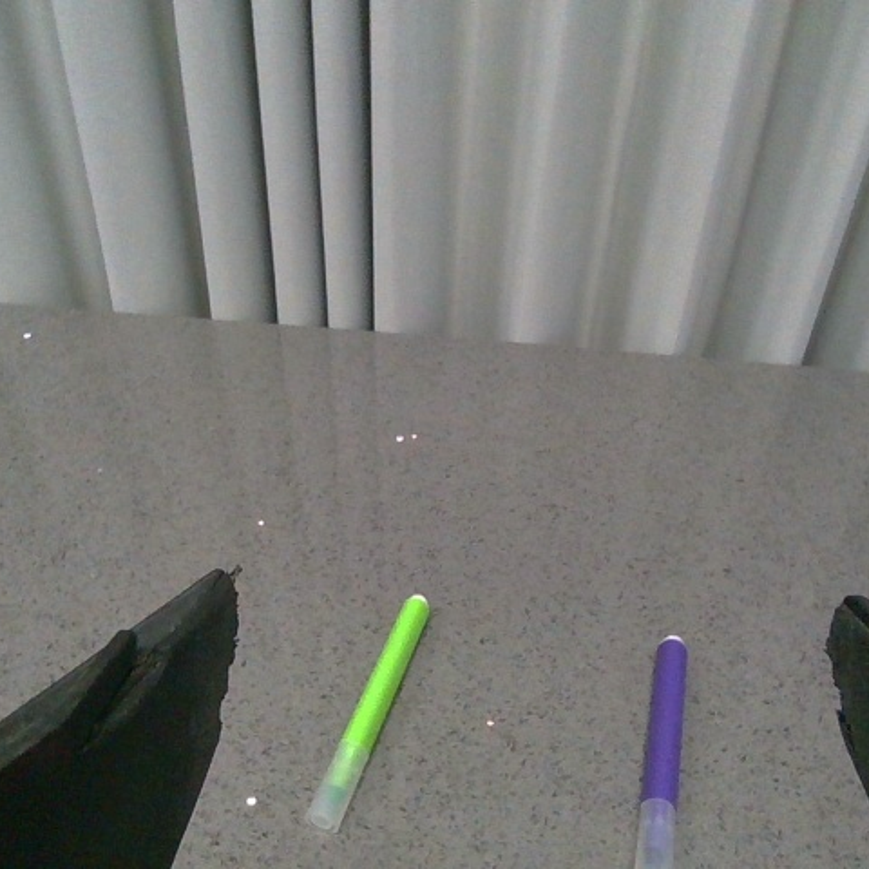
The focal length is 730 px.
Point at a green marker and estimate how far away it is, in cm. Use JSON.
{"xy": [328, 806], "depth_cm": 31.2}
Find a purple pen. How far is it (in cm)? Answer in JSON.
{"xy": [667, 714], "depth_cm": 35.0}
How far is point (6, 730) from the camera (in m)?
0.07
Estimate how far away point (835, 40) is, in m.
0.57
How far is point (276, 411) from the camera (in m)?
0.59
